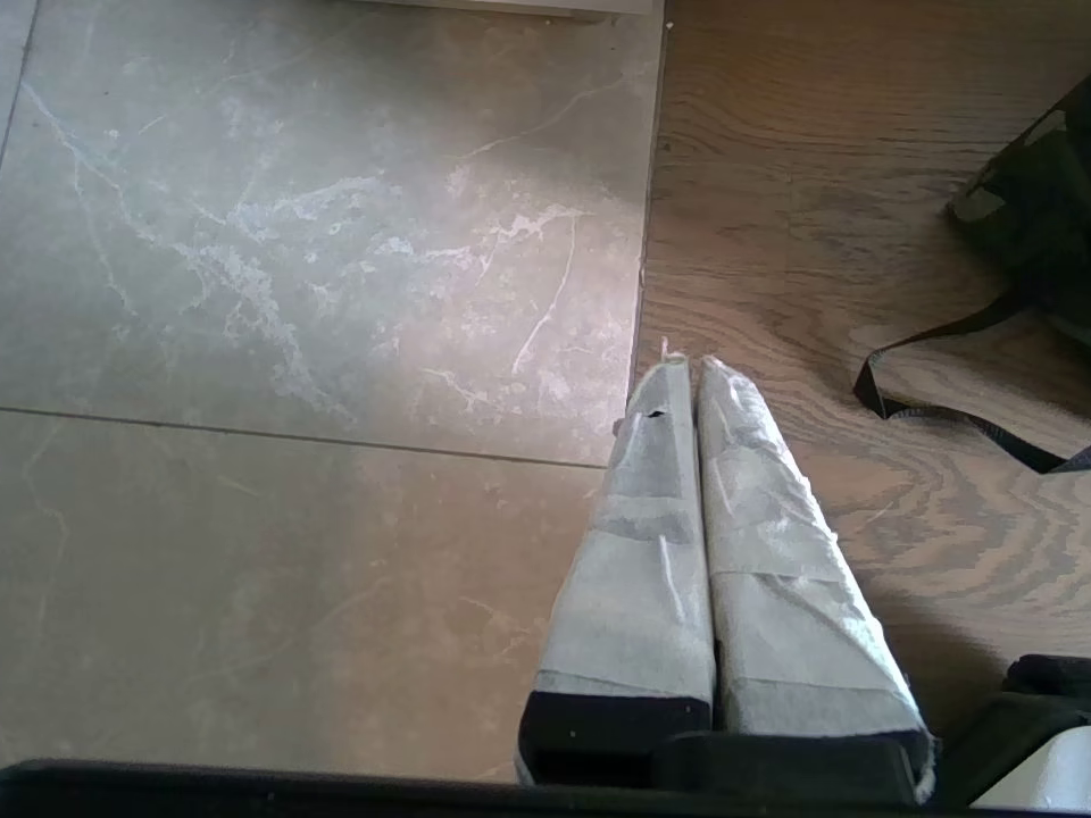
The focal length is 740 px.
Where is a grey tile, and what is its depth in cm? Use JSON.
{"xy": [315, 240], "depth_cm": 66.2}
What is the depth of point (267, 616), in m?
0.608
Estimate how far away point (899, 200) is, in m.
0.672
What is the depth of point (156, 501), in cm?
62.3
